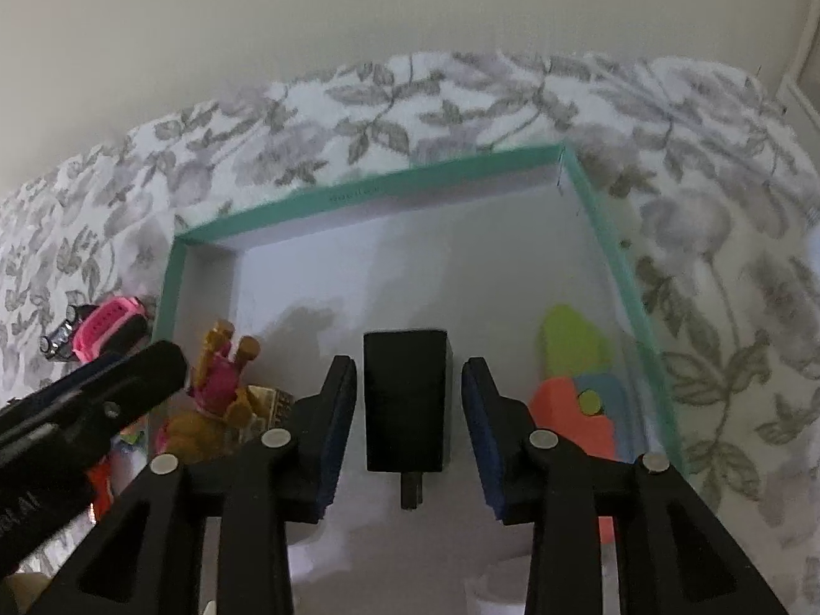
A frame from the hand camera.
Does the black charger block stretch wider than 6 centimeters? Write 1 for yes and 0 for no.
0
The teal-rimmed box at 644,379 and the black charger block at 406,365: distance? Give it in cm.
It's about 10 centimeters.
